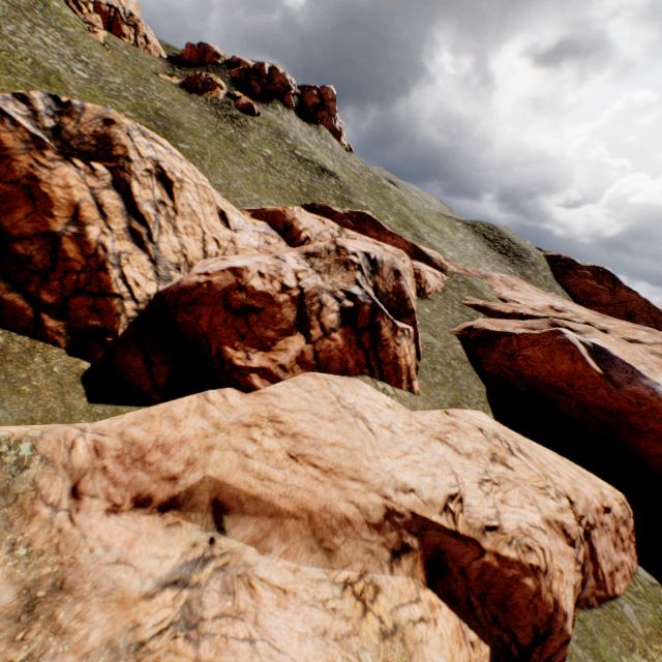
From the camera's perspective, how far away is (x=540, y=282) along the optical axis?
179ft

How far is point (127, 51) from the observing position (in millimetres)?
47719

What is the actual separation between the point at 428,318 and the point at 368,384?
48.9ft

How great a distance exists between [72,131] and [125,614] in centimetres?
1923

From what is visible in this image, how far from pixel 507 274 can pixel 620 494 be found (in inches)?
1595

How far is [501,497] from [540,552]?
6.17 ft

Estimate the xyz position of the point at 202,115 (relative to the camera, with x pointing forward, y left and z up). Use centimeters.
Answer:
(4409, 1716, 2873)

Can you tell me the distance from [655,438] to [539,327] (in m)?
9.81

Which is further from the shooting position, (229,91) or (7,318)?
(229,91)

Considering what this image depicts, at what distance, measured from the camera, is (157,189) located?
16906mm

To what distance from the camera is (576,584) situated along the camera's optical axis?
39.4 ft

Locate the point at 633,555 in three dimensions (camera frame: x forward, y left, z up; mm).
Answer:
(16406, -14996, -11151)

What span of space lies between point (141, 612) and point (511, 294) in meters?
43.1

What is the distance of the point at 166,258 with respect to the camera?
16.3m

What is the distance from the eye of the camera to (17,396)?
10.6m

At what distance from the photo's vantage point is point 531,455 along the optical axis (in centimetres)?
1553

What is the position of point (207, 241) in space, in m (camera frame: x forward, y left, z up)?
(19.09, 7.13, 5.16)

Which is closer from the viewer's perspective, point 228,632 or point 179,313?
point 228,632

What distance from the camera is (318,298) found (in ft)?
52.7

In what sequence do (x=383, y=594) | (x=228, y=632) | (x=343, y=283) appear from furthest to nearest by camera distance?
1. (x=343, y=283)
2. (x=383, y=594)
3. (x=228, y=632)

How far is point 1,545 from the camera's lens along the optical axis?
7832 mm

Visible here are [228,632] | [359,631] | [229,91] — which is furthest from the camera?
[229,91]

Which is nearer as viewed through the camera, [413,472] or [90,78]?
[413,472]
